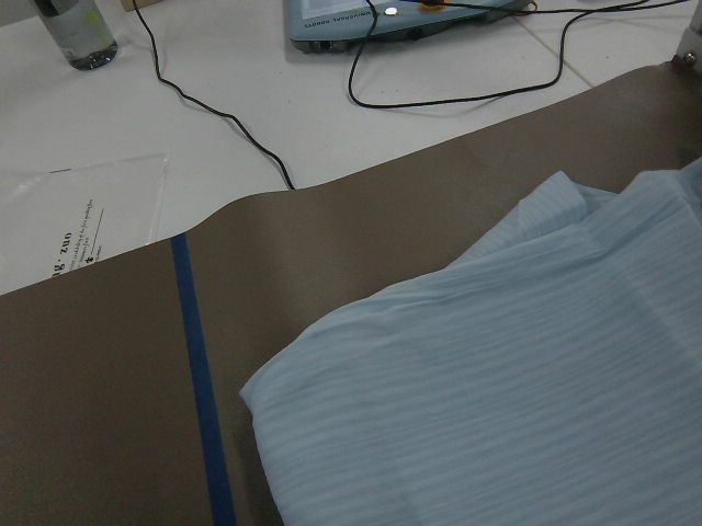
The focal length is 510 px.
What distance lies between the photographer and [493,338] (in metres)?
0.261

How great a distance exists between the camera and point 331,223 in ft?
1.051

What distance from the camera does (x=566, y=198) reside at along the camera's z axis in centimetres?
28.6

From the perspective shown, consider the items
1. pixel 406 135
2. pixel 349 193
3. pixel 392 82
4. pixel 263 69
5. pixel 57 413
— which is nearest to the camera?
pixel 57 413

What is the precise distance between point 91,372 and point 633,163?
34.2cm

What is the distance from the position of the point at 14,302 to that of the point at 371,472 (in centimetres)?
25.0

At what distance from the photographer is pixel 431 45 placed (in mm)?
604

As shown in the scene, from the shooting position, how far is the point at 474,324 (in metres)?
0.266

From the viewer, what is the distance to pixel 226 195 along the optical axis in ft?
1.648

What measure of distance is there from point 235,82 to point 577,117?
417 millimetres

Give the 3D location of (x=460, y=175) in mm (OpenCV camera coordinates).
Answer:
(70, -58, 329)

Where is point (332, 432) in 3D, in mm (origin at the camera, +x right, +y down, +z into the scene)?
(-8, 74, 226)

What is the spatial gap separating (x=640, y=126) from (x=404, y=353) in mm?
224

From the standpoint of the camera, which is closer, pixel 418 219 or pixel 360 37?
pixel 418 219

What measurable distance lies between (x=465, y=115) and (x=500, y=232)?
0.278 m

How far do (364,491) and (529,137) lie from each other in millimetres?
247

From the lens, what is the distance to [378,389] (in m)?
0.241

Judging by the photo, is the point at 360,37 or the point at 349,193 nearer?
the point at 349,193

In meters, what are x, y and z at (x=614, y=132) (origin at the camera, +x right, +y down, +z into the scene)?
(0.171, -0.087, 0.332)

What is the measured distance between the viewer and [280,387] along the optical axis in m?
0.227

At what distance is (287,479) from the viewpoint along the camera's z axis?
21.3 cm

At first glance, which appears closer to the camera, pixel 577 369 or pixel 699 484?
pixel 699 484

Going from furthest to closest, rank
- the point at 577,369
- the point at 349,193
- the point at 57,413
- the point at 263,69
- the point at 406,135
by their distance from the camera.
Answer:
the point at 263,69, the point at 406,135, the point at 349,193, the point at 57,413, the point at 577,369
